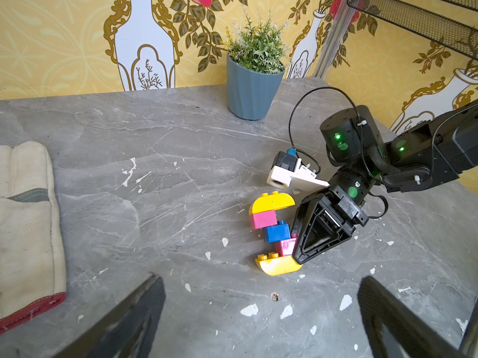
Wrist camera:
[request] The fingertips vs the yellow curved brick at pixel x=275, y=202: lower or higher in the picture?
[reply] Lower
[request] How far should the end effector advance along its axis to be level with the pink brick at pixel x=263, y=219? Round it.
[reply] ~6 in
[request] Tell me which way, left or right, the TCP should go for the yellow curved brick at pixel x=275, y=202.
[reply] Right
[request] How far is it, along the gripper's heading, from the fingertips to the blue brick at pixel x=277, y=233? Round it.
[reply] ~5 in
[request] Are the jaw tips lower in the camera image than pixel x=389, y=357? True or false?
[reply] False
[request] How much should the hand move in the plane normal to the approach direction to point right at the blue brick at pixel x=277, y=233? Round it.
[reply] Right: 1 in; down: 4 in
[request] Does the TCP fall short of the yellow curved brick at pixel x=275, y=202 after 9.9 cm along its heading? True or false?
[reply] True
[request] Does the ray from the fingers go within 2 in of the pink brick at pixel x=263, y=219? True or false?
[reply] False
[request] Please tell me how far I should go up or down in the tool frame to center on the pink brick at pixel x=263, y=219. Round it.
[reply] Down: 3 in
